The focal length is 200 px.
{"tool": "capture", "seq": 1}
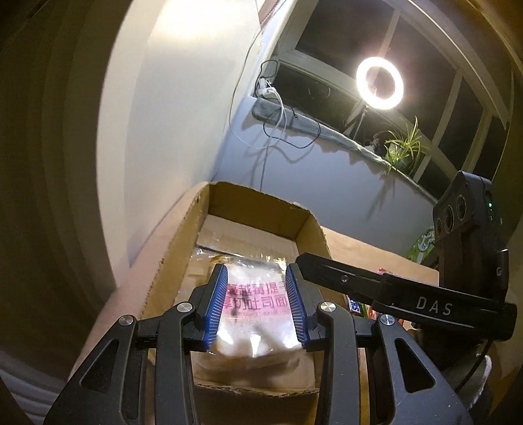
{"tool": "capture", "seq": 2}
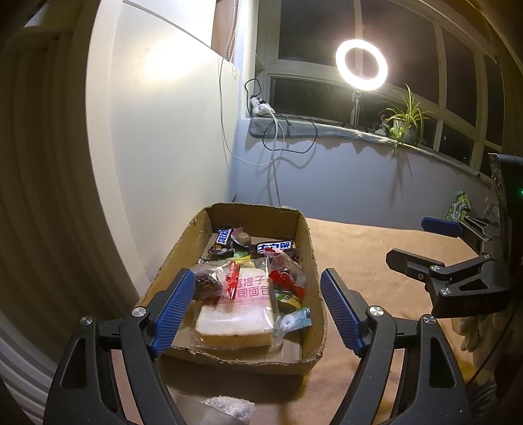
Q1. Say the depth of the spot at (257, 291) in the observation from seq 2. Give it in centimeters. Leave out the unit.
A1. 20.4

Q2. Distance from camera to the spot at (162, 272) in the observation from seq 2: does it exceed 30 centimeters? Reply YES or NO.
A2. NO

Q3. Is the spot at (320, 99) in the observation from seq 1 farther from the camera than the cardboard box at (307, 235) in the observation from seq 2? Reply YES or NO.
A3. YES

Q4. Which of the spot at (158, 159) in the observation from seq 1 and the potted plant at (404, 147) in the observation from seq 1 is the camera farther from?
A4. potted plant at (404, 147) in the observation from seq 1

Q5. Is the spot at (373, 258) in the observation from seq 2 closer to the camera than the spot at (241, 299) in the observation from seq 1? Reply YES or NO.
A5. NO

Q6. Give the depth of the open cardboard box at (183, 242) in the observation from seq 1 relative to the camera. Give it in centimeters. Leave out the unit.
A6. 19.6

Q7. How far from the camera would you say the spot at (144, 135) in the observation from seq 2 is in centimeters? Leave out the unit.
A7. 22.3

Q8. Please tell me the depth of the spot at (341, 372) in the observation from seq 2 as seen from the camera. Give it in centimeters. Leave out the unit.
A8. 15.2

